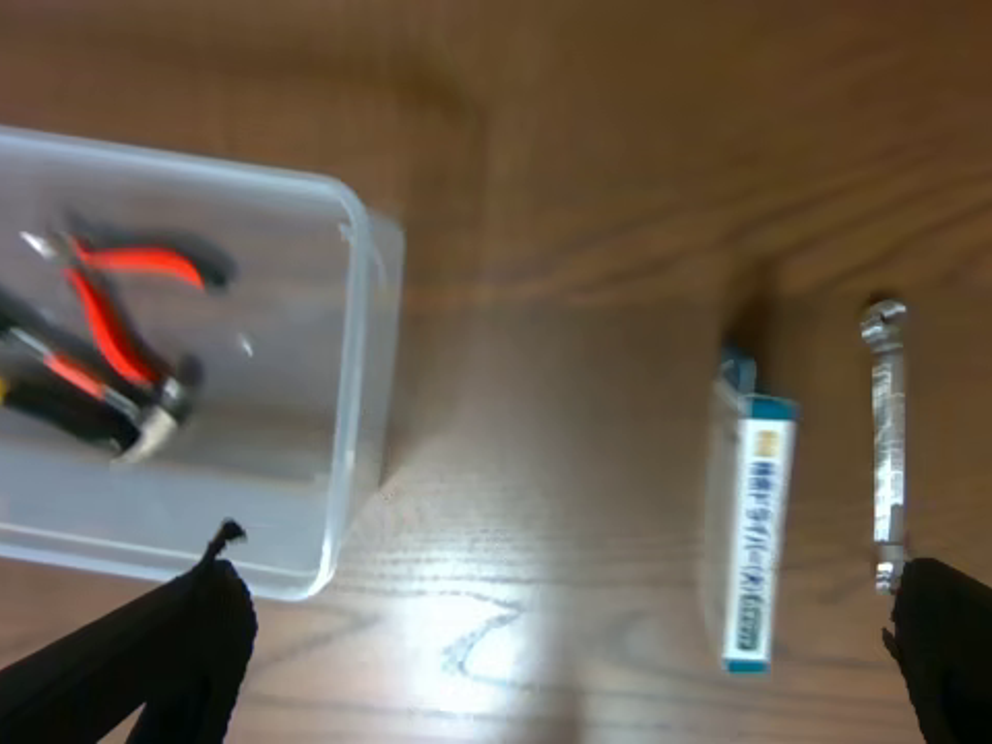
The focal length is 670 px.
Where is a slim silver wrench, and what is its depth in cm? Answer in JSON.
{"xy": [883, 321], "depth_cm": 35.7}
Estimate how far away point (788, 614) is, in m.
0.387
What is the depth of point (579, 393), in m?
0.376
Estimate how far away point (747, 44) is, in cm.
34.5
